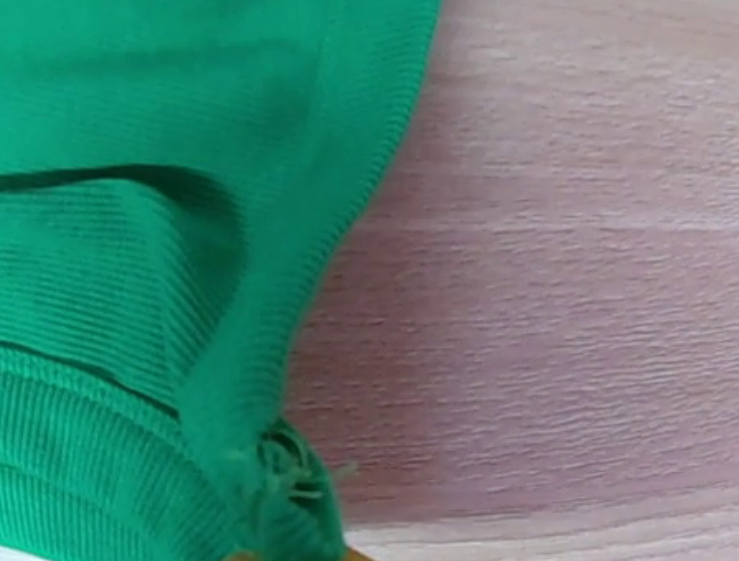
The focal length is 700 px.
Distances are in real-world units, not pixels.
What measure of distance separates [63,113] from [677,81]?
12.8 cm

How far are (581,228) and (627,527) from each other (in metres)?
0.069

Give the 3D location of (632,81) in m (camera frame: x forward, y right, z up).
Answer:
(0.135, 0.057, 0.041)

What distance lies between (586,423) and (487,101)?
6.9 centimetres

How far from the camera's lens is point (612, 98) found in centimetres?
13.5

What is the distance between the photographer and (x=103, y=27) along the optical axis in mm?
122

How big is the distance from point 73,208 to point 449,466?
9.0 cm

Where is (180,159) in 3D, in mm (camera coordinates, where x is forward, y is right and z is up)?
(126, -35, 23)

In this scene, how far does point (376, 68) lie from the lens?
0.126 metres

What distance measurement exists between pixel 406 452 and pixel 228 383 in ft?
0.131

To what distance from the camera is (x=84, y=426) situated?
4.86 inches

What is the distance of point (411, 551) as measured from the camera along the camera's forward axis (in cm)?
13.8

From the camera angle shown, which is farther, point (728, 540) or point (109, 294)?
point (728, 540)

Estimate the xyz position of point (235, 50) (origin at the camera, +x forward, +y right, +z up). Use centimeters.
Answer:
(12.6, -2.5, 4.4)

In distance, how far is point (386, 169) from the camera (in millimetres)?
131

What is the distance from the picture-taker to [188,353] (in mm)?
124

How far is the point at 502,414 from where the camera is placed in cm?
13.8

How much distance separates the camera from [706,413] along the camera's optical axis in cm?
14.3

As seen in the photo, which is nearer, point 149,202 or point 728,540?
point 149,202

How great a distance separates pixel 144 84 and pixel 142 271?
0.036 m
